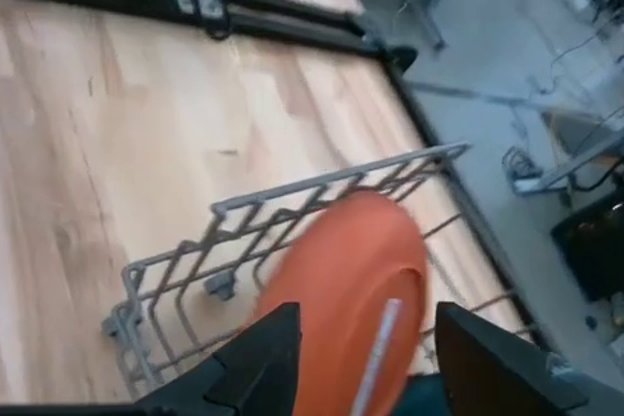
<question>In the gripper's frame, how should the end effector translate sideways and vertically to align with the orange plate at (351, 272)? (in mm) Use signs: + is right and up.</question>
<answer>[1, -41]</answer>
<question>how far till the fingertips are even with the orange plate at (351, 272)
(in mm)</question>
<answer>116</answer>
